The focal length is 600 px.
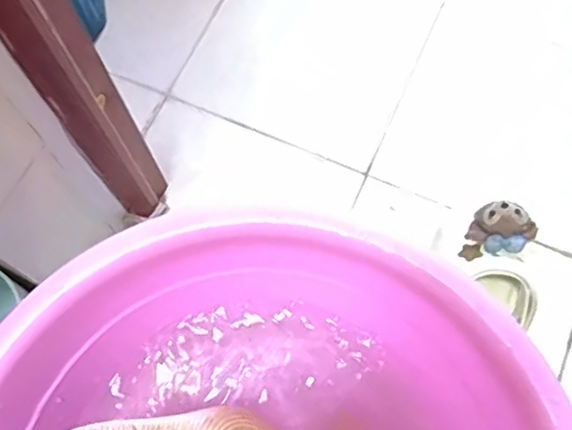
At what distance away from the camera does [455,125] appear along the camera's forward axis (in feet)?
2.703

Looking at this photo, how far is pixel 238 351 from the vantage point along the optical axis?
20.67 inches

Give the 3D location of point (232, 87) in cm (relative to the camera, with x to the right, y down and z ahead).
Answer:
(-7.6, -18.1, 84.9)

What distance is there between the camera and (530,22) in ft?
2.934

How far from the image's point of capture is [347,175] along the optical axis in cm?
79.4

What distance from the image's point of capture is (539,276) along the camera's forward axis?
2.469 feet

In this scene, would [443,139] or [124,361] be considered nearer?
[124,361]

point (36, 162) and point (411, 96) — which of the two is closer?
point (36, 162)

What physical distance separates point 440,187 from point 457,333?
0.377 m

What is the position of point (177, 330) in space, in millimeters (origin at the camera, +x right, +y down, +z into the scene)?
(-92, 98, 509)

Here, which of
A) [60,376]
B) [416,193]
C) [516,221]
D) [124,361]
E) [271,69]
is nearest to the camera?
[60,376]

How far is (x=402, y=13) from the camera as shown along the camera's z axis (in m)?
0.895

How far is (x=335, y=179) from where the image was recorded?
793 millimetres

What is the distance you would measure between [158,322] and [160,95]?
17.15 inches

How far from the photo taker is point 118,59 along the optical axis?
2.786 feet

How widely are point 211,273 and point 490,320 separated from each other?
7.98 inches

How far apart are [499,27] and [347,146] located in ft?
1.001

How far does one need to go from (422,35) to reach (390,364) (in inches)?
21.66

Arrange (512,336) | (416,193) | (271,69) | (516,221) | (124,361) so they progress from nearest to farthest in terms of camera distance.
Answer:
(512,336), (124,361), (516,221), (416,193), (271,69)

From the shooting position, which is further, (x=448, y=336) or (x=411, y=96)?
(x=411, y=96)

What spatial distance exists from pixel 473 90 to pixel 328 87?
0.203 m

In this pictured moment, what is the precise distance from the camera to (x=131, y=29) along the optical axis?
87.4 centimetres

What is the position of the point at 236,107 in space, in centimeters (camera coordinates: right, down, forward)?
(-7.0, -15.0, 83.4)
